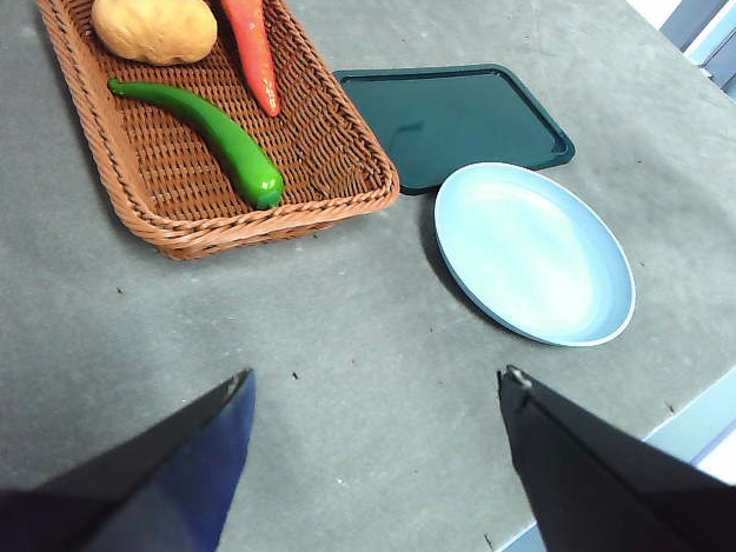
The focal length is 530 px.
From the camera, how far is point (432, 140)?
1.778 feet

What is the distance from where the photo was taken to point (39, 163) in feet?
1.242

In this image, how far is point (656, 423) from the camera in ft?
1.424

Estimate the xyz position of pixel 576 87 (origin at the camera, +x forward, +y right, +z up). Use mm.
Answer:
(723, 282, 256)

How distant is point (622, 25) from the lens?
915 millimetres

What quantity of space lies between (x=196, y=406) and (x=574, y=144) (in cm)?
62.8

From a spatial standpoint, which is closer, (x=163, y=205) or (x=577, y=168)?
(x=163, y=205)

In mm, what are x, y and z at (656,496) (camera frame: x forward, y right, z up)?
(73, 40, -30)

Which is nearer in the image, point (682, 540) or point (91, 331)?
point (682, 540)

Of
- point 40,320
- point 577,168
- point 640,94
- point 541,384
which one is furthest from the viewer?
point 640,94

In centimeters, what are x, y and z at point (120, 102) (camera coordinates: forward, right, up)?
(41.7, -18.9, 13.3)

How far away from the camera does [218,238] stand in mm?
318

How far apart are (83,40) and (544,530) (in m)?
0.478

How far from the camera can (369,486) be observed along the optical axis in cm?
32.7

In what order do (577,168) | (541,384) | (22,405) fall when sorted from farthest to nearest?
(577,168), (22,405), (541,384)

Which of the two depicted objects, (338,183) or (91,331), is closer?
(91,331)

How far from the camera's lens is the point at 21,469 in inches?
10.79

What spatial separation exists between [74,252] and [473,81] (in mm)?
476

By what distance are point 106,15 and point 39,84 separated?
7.4cm

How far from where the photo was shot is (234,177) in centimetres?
38.9

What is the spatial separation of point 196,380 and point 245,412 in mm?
225

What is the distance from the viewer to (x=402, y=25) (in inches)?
25.99

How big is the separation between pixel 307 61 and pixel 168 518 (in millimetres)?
426
